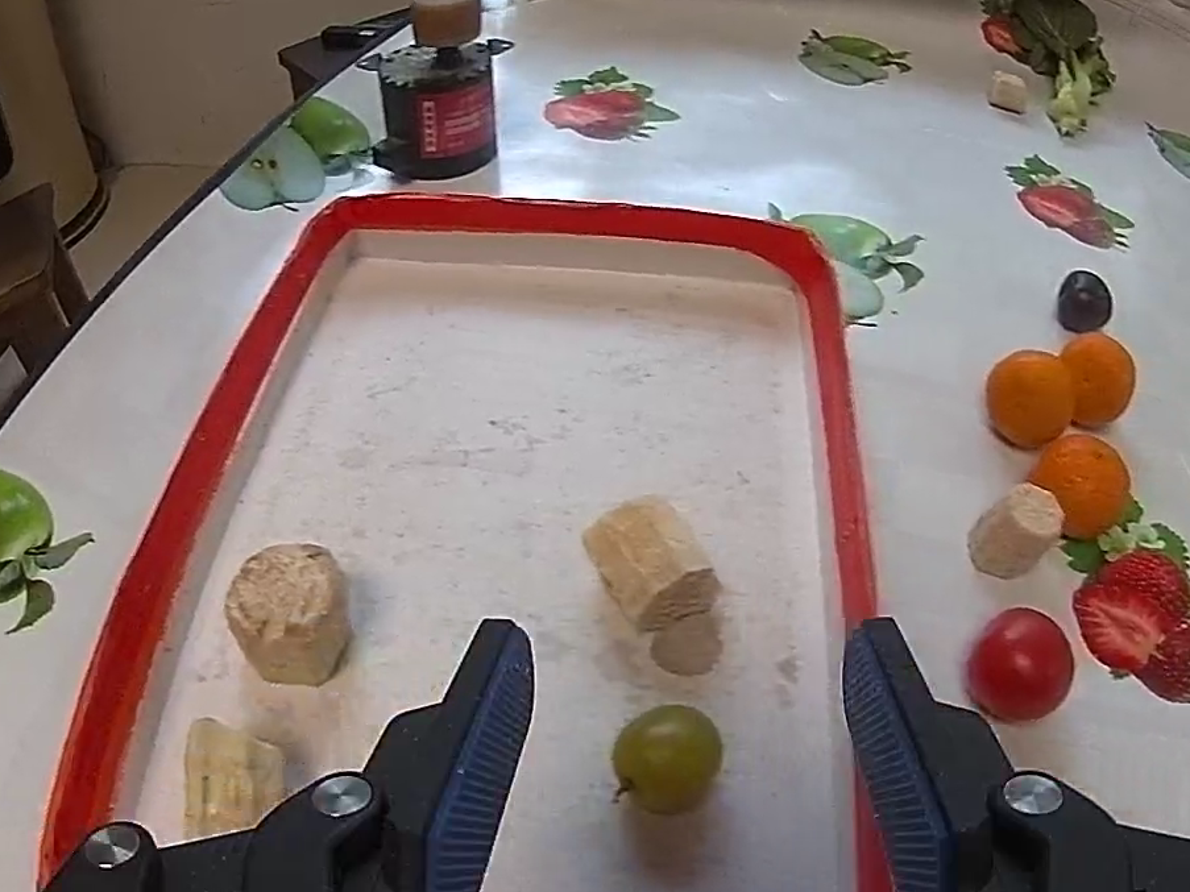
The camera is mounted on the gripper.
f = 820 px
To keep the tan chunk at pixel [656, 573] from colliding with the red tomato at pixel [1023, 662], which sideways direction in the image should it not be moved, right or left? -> right
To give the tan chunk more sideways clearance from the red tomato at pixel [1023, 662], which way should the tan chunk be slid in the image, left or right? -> left
